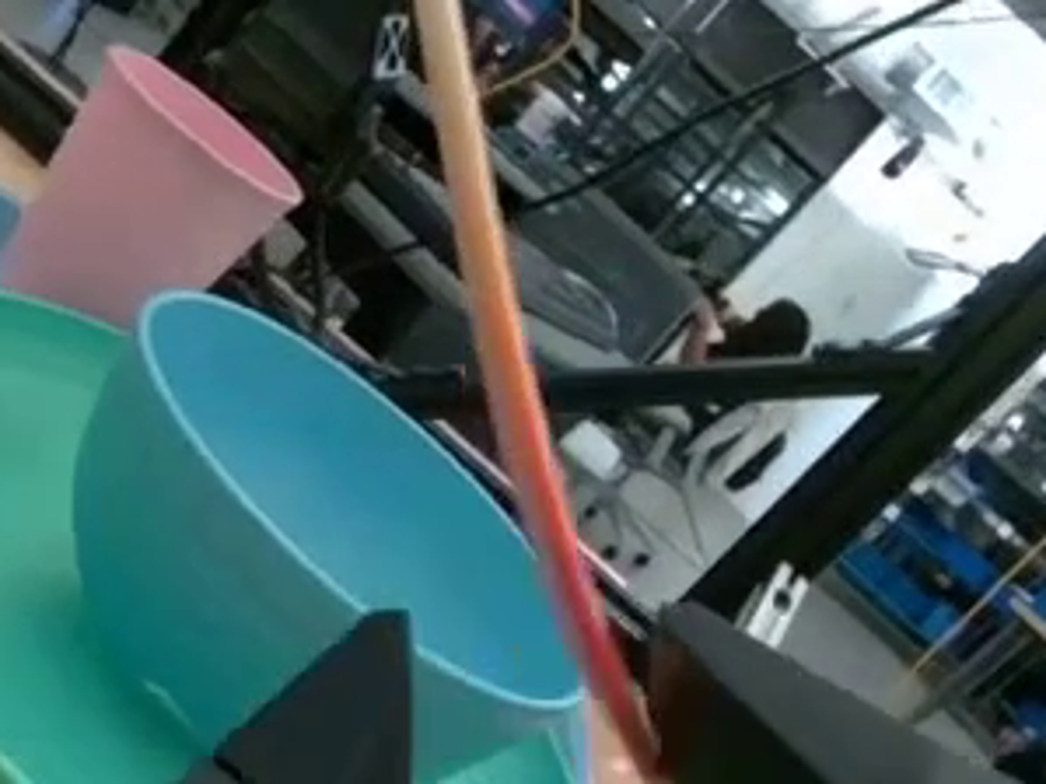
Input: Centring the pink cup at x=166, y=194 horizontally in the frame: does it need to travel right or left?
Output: right
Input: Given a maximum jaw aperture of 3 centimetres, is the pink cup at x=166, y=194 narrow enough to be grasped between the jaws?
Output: no
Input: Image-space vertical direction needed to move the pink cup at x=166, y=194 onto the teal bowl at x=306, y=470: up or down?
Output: down
